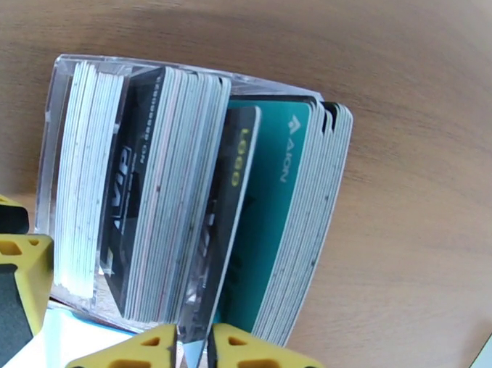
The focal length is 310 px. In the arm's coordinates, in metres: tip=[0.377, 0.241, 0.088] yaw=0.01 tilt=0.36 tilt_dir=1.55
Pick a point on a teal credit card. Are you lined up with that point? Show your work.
Teal credit card: at (284, 117)
Where the gripper would land: (211, 312)
Gap right in the picture: about 0.023 m
Gap up in the picture: about 0.066 m
Picture right, in the arm's axes = (cos(yaw), sin(yaw)) = (cos(0.01), sin(0.01)) = (1.000, 0.010)
Picture up, in the arm's axes = (-sin(yaw), cos(yaw)) = (-0.010, 1.000)
Move = gap right * picture right + gap up * picture up = 0.023 * (1.000, 0.010) + 0.066 * (-0.010, 1.000) = (0.022, 0.066) m
New position = tip + move = (0.377, 0.241) + (0.022, 0.066) = (0.399, 0.307) m
Distance to move = sqrt(0.022^2 + 0.066^2) = 0.070 m
Lined up (within 0.02 m)? 0.070 >= 0.02, so no
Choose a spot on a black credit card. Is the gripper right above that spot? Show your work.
Black credit card: at (129, 160)
Where the gripper would land: (211, 312)
Gap right in the picture: about -0.026 m
Gap up in the picture: about 0.052 m
Picture right, in the arm's axes = (cos(yaw), sin(yaw)) = (cos(0.01), sin(0.01)) = (1.000, 0.010)
Picture up, in the arm's axes = (-sin(yaw), cos(yaw)) = (-0.010, 1.000)
Move = gap right * picture right + gap up * picture up = -0.026 * (1.000, 0.010) + 0.052 * (-0.010, 1.000) = (-0.027, 0.052) m
New position = tip + move = (0.377, 0.241) + (-0.027, 0.052) = (0.350, 0.293) m
Distance to move = sqrt((-0.027)^2 + 0.052^2) = 0.059 m
Lined up (within 0.02 m)? 0.059 >= 0.02, so no
